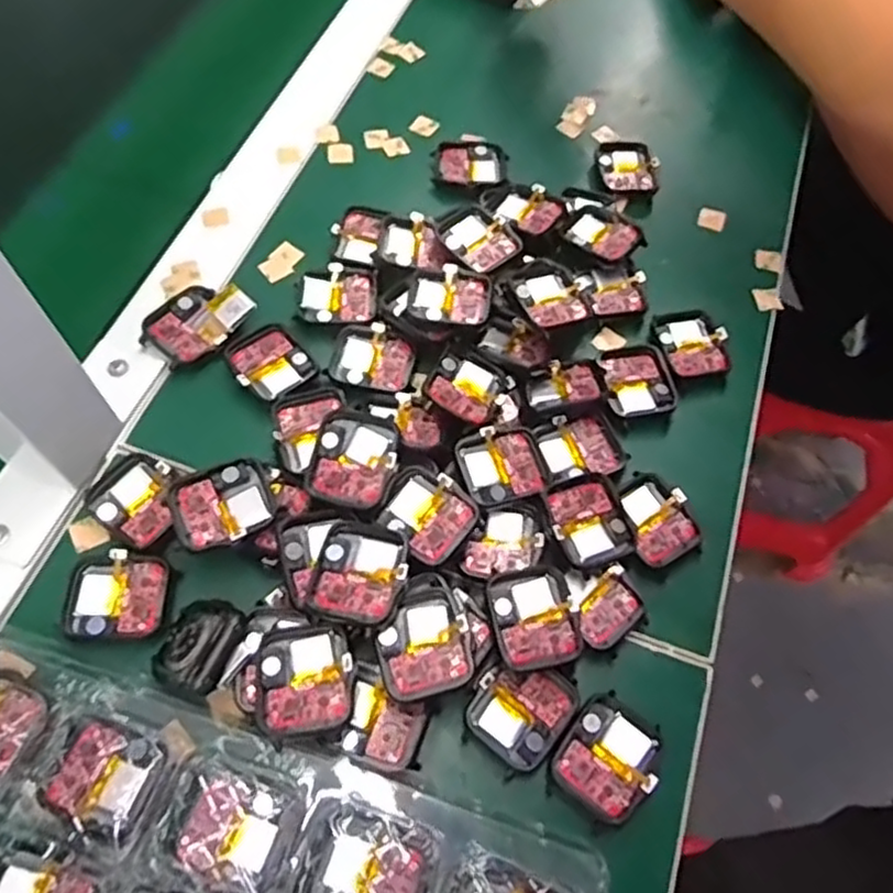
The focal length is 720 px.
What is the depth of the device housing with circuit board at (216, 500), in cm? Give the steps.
Opposite edges: (173, 524), (270, 489)
Physical span ≈ 4.5 cm
Span in pixels = √((270 - 173)² + (524 - 489)²) = 103 px
Depth = focal length × physical span / span in pixels = 720 × 4.5 / 103 = 31.5 cm
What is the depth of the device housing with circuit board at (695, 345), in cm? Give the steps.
Opposite edges: (652, 336), (728, 336)
Physical span ≈ 4.3 cm
Span in pixels = 728 - 652 = 76 px
Depth = focal length × physical span / span in pixels = 720 × 4.3 / 76 = 40.7 cm
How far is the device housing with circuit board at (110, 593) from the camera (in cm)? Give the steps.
Opposite edges: (67, 593), (169, 593)
Physical span ≈ 4.4 cm
Span in pixels = 169 - 67 = 102 px
Depth = focal length × physical span / span in pixels = 720 × 4.4 / 102 = 31.1 cm
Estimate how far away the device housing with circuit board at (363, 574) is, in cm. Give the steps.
Opposite edges: (375, 524), (341, 623)
Physical span ≈ 4.3 cm
Span in pixels = √((375 - 341)² + (623 - 524)²) = 105 px
Depth = focal length × physical span / span in pixels = 720 × 4.3 / 105 = 29.5 cm
